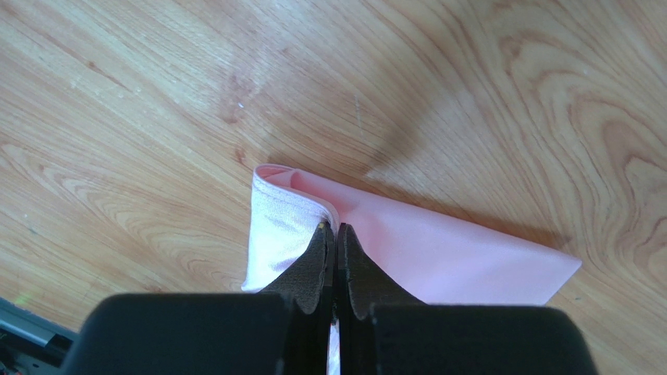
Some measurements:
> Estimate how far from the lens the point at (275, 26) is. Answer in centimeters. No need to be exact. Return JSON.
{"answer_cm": 13}
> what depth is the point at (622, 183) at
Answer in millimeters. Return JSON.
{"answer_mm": 149}
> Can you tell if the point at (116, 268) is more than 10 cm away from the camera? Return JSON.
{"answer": true}
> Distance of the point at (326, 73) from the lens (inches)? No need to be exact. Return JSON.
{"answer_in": 6}
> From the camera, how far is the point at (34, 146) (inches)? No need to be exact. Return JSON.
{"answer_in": 7}
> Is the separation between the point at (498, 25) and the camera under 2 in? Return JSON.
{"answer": false}
